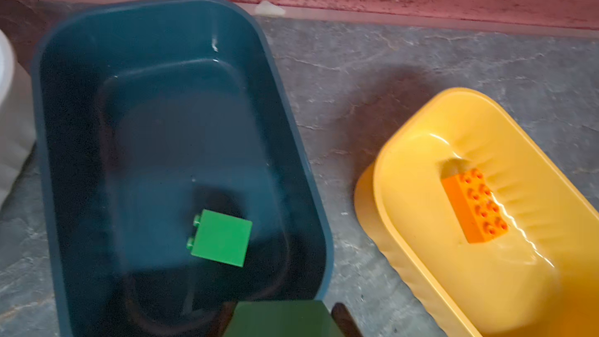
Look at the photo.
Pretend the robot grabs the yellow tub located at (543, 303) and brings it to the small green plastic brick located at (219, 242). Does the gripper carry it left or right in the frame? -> Left
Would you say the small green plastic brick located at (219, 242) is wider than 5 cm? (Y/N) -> N
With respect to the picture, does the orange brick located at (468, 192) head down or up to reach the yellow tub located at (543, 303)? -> Down
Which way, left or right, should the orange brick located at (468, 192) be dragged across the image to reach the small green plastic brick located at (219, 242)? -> Left
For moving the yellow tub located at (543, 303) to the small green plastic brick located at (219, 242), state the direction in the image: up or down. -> Up
